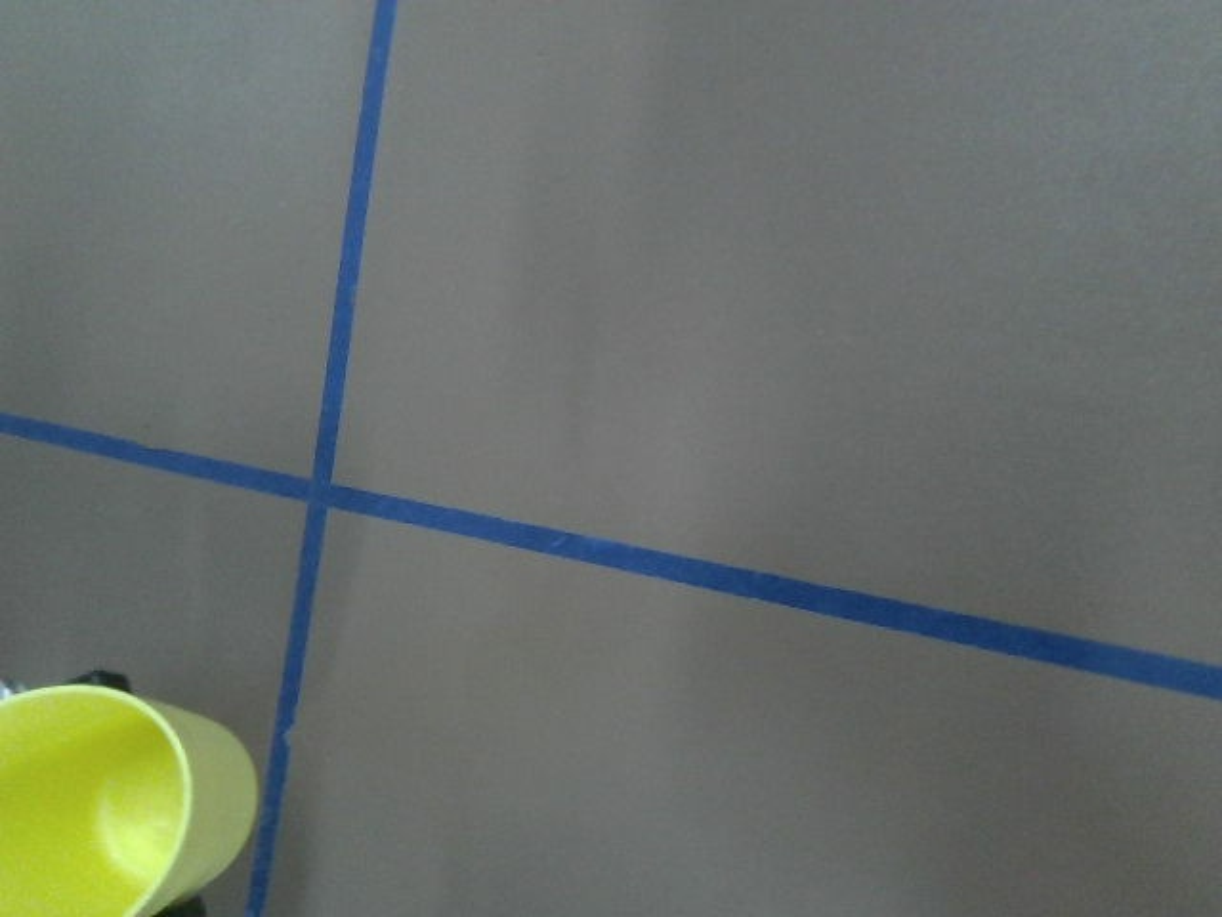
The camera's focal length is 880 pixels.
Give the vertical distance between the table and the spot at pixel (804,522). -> It's 0.0 cm up.
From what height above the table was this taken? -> The camera is at 30.5 cm.
